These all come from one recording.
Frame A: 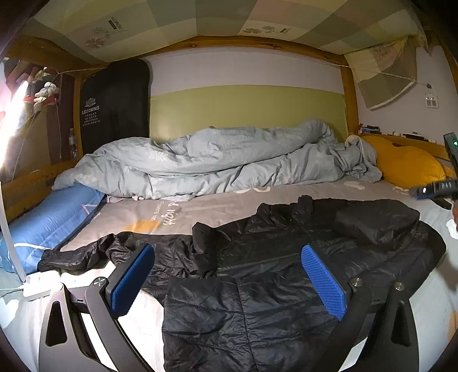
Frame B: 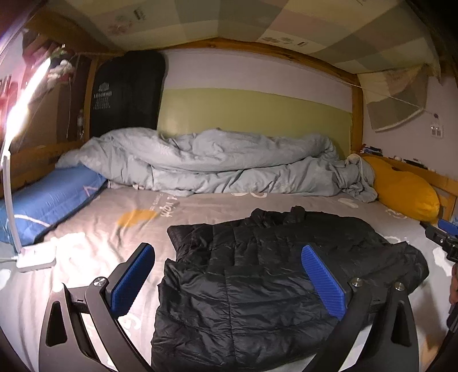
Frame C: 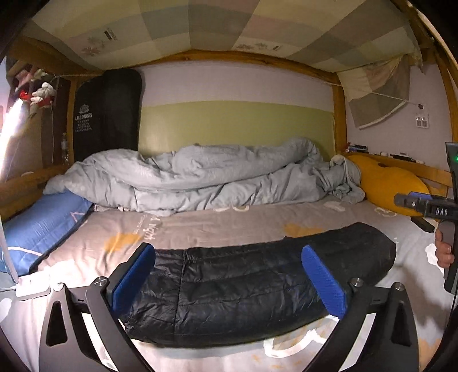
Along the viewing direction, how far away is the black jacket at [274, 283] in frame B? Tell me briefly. About 22.9 centimeters.
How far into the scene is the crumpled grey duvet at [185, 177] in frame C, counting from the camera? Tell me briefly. 69.4 centimeters, roughly.
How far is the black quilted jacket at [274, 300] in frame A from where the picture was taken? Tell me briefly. Estimated at 17.9 centimeters.
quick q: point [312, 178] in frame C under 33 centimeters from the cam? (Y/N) N
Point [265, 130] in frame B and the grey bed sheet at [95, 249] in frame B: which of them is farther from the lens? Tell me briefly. Farther: point [265, 130] in frame B
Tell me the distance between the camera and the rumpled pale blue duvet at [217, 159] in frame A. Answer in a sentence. I'd say 67.5 centimeters.
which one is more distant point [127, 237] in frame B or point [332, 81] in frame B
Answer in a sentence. Point [332, 81] in frame B, it's more distant.
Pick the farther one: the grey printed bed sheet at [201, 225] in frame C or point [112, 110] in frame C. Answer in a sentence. Point [112, 110] in frame C is the more distant one.
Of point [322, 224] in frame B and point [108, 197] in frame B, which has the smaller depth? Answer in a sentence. It's point [322, 224] in frame B.
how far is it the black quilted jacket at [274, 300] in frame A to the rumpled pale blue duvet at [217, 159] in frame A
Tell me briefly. 56.7 centimeters or so.
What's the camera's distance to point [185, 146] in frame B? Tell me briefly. Estimated at 75.8 centimeters.
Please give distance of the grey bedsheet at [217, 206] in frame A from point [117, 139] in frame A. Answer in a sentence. My estimate is 79.1 centimeters.
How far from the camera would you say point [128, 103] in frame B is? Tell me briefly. 85.2 centimeters from the camera.
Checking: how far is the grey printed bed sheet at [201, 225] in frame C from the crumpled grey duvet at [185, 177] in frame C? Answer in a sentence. They're about 20.6 centimeters apart.
